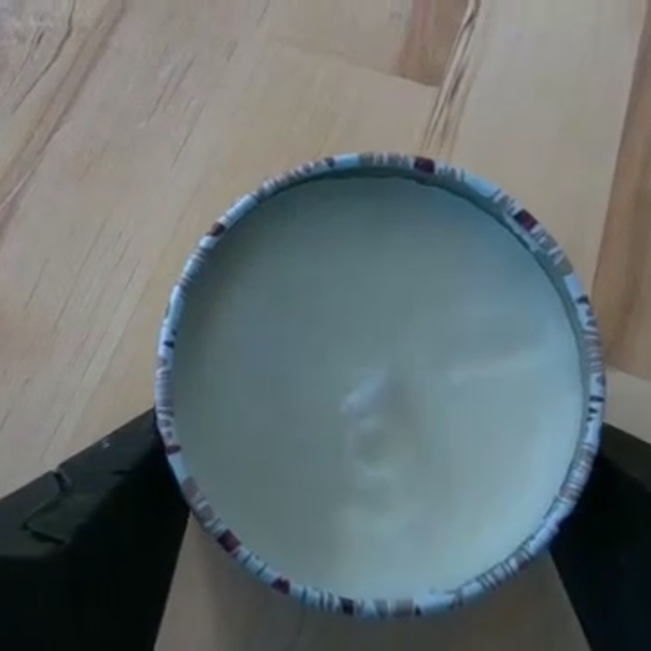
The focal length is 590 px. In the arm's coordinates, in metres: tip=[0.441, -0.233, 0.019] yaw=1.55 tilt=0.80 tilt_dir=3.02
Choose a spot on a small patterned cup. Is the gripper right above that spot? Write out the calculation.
Small patterned cup: pixel (380, 378)
Spot straight below the gripper: (356, 433)
Gap right in the image ≈ -0.001 m
Gap up in the image ≈ 0.001 m
Image right, in the arm's axes = (cos(yaw), sin(yaw)) = (cos(1.55), sin(1.55)) = (0.021, 1.000)
Image up, in the arm's axes = (-sin(yaw), cos(yaw)) = (-1.000, 0.021)
Move = gap right × image right + gap up × image up = -0.001 × (0.021, 1.000) + 0.001 × (-1.000, 0.021) = (-0.001, -0.001) m
Goal = tip + move = (0.441, -0.233) + (-0.001, -0.001) = (0.440, -0.234) m
Distance to move = √((-0.001)² + (-0.001)²) = 0.001 m
Lined up (within 0.02 m)? 0.001 < 0.02, so yes
